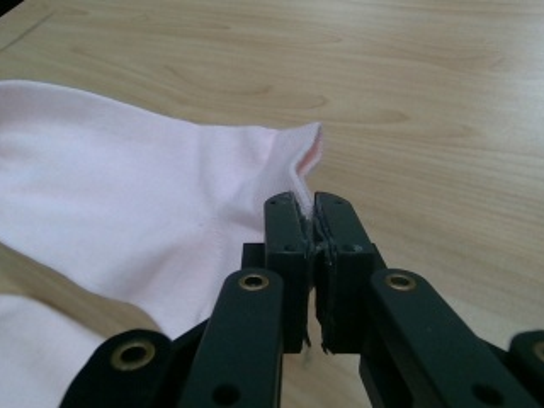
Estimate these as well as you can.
pixel <378, 391> distance from lens:
7 centimetres
depth to pixel <109, 269>:
14 centimetres
farther from camera (pixel <419, 277> vs pixel <466, 259>):
pixel <466, 259>
pixel <315, 99> camera range:
23 centimetres
Euclidean distance pixel <269, 119> to pixel <378, 391>:
19 centimetres
